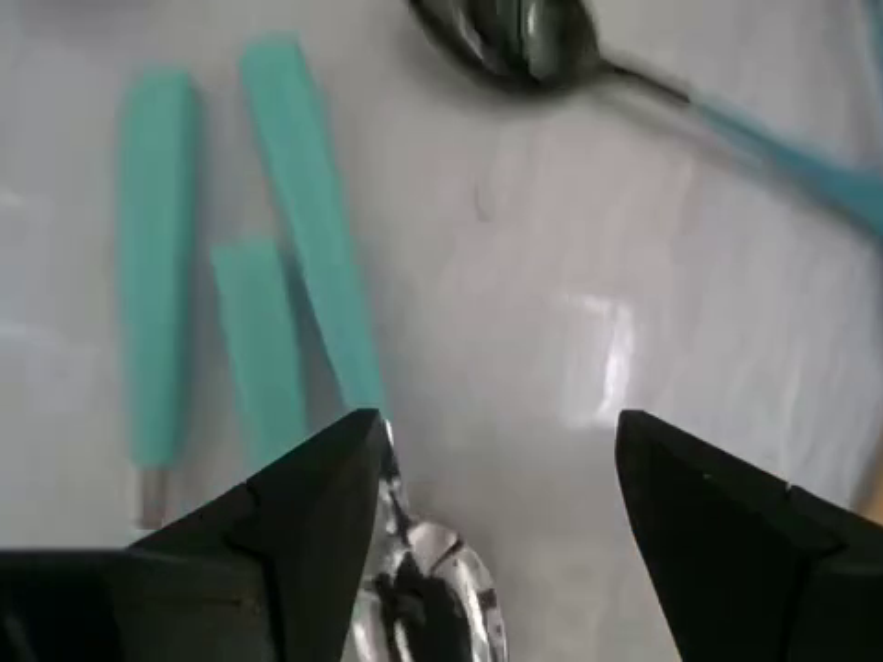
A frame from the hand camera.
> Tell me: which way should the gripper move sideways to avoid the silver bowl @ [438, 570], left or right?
Right.
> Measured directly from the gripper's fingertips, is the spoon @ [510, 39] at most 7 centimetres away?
Nope.
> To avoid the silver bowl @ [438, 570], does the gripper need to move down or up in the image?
Up.
